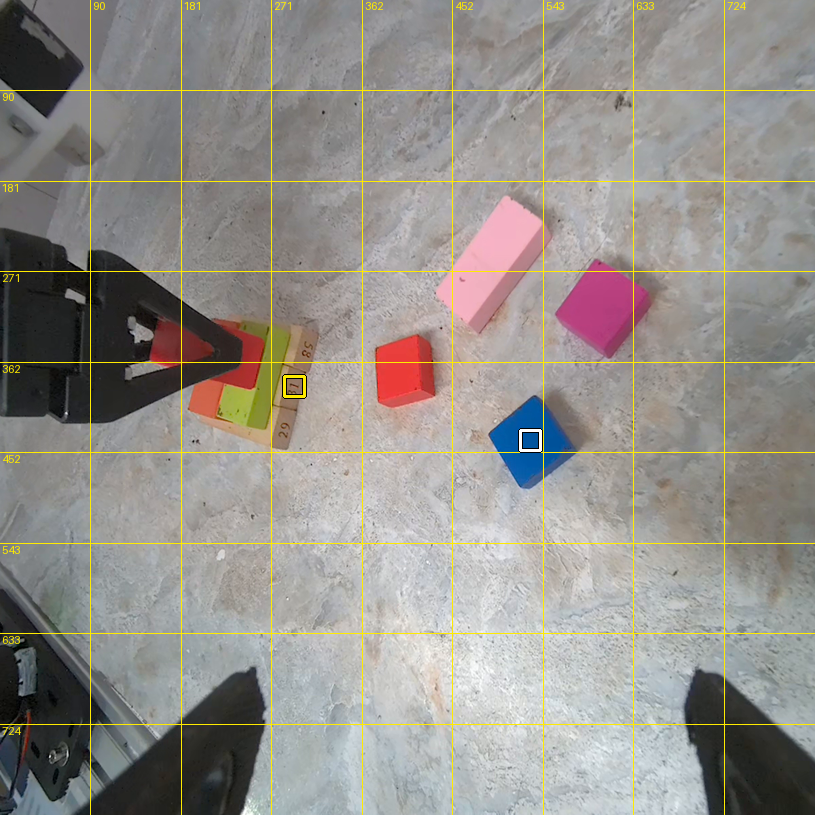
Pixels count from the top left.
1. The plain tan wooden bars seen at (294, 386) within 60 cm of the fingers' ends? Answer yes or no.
yes
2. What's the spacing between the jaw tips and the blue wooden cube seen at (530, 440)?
13.0 cm
